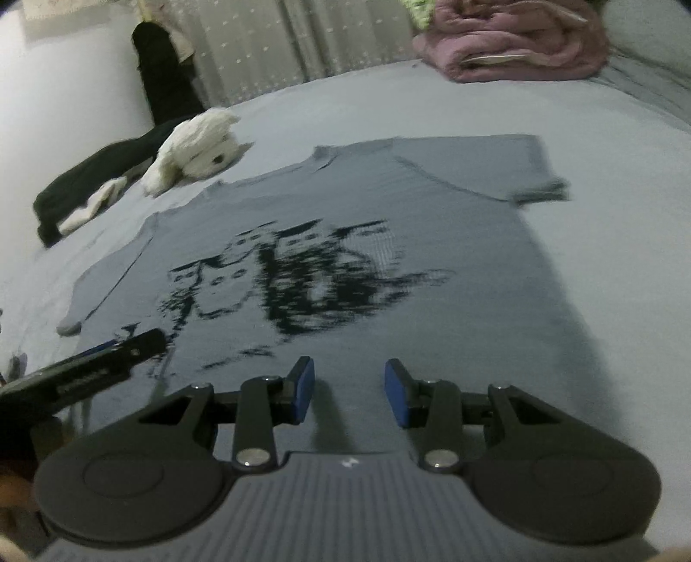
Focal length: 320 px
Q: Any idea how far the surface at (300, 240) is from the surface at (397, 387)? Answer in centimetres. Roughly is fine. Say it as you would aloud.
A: twenty centimetres
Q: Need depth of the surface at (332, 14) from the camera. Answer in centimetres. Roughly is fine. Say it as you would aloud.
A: one hundred fifty-eight centimetres
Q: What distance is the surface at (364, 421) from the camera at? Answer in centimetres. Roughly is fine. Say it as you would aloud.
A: fourteen centimetres
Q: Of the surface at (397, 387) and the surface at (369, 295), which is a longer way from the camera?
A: the surface at (369, 295)
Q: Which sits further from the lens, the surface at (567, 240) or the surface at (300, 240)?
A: the surface at (300, 240)
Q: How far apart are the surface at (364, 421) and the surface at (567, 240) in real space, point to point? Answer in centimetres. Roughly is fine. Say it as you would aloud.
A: nineteen centimetres
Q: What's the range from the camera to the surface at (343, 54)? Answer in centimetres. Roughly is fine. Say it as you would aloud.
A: one hundred seventy-nine centimetres
